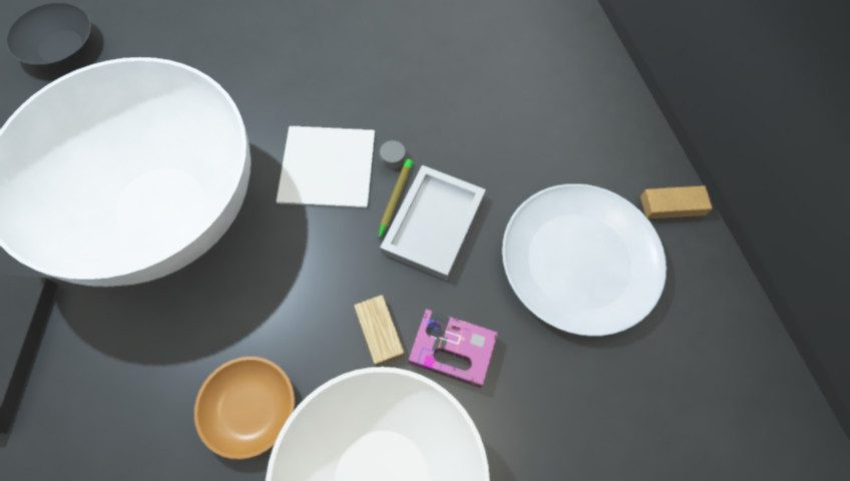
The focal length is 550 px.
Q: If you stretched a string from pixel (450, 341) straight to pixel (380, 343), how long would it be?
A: roughly 7.1 cm
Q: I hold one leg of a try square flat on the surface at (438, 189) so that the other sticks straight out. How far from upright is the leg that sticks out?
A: roughly 0°
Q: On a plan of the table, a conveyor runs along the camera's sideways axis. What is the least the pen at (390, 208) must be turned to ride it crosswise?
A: roughly 16°
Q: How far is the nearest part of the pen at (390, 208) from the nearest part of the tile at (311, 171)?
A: roughly 2.2 cm
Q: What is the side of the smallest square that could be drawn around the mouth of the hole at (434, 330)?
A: roughly 1.8 cm
